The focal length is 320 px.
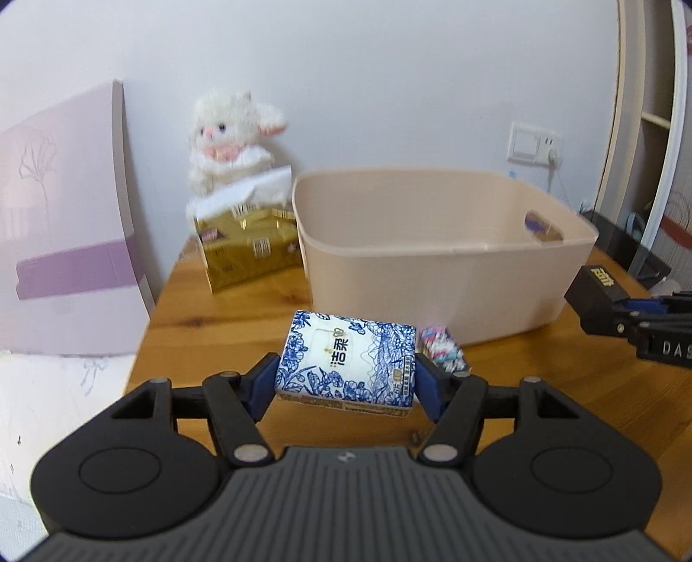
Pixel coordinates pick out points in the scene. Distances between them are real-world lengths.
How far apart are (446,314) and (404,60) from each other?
1.662ft

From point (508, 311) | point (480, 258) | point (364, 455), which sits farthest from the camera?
point (508, 311)

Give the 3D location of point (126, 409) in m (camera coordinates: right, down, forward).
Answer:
(-0.064, 0.037, 0.072)

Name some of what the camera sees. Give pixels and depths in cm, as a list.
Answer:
- blue-and-white floral tissue pack (346, 359): 14.0 cm
- beige plastic bin (437, 255): 21.3 cm
- small colourful patterned packet (443, 348): 24.1 cm
- wooden table (242, 311): 34.5 cm
- gold tissue pack (248, 246): 36.6 cm
- white plush toy (229, 134): 42.4 cm

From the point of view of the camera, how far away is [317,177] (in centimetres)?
36.4

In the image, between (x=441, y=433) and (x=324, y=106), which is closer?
(x=441, y=433)

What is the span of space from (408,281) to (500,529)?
19.4 centimetres

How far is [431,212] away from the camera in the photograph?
0.42 m

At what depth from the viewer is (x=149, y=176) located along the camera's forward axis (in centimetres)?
52.3

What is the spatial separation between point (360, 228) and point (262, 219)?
0.12 metres

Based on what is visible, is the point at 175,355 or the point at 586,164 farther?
the point at 586,164

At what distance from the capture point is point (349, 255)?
209 millimetres

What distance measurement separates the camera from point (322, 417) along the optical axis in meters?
0.24

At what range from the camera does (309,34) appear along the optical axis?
1.453 feet

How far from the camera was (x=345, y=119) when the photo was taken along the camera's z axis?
1.801 ft

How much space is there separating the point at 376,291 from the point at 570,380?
225mm

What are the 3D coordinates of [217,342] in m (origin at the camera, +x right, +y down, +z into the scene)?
(-0.132, 0.061, 0.304)

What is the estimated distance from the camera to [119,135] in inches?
17.03
